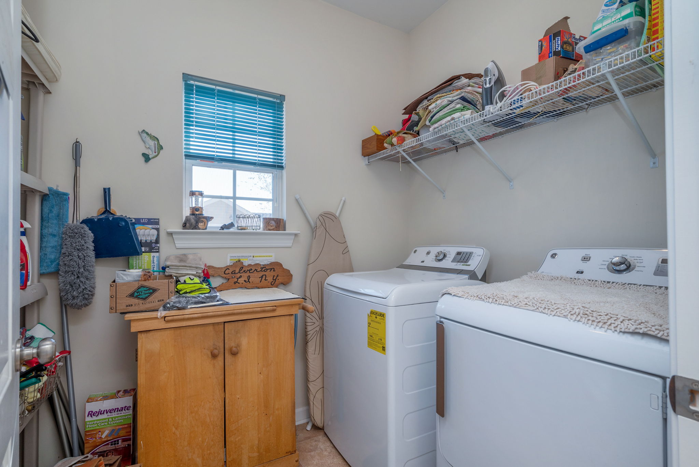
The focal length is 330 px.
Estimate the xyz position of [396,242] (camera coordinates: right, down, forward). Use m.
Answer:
(0.37, 0.07, 2.67)

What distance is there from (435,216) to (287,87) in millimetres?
1354

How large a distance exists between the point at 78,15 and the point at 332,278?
1.87 metres

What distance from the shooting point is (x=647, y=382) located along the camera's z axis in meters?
0.73

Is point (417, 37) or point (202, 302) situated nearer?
point (202, 302)

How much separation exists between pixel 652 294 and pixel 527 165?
3.13 feet

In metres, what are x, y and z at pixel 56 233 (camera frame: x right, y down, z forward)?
(-1.30, 0.00, 1.48)

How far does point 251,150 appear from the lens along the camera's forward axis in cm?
214

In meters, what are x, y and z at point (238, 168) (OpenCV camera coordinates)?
(-0.72, -0.42, 2.18)

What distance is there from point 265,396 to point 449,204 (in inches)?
64.2

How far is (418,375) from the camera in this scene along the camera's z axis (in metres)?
1.48

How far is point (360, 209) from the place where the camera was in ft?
8.18

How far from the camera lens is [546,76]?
1393mm

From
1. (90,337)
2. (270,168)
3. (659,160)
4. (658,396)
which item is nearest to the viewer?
(658,396)

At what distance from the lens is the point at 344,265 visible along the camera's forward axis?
2330 millimetres

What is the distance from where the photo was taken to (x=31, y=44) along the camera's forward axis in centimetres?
127

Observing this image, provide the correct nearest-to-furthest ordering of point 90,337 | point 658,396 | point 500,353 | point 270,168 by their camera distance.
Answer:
1. point 658,396
2. point 500,353
3. point 90,337
4. point 270,168

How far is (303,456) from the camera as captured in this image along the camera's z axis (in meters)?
1.85

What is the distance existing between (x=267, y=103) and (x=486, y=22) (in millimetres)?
1461

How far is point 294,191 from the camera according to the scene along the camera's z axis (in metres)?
2.22

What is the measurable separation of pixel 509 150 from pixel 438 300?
3.36 feet

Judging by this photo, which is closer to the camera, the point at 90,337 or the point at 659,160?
the point at 659,160

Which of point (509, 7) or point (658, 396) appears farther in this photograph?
point (509, 7)
